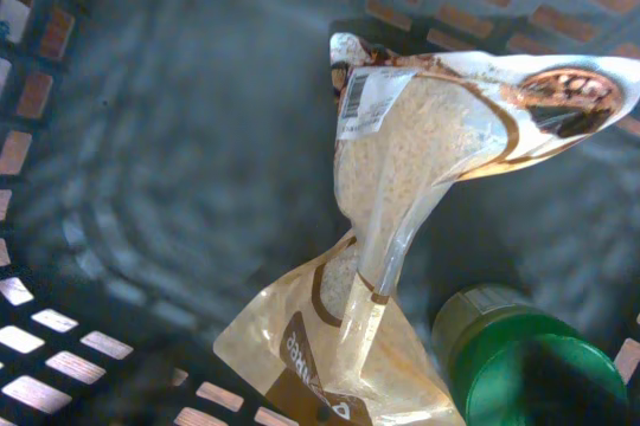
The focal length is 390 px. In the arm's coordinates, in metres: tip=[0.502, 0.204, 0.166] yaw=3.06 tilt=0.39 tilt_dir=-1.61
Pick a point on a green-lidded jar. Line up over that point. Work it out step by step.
Green-lidded jar: pixel (488, 321)
Going straight down, the gripper lands at: (357, 258)
Offset right in the picture ≈ 0.061 m
Offset up in the picture ≈ -0.019 m
Picture right, in the arm's axes = (cos(yaw), sin(yaw)) = (cos(3.06), sin(3.06)) = (-0.997, 0.082)
Picture up, in the arm's axes = (-sin(yaw), cos(yaw)) = (-0.082, -0.997)
Move = offset right * picture right + offset up * picture up = 0.061 * (-0.997, 0.082) + (-0.019) * (-0.082, -0.997) = (-0.059, 0.024) m
Goal = tip + move = (0.502, 0.204) + (-0.059, 0.024) = (0.443, 0.228) m
Distance to move = sqrt((-0.059)^2 + 0.024^2) = 0.064 m
Lined up before moving (within 0.02 m)? 0.064 >= 0.02, so no
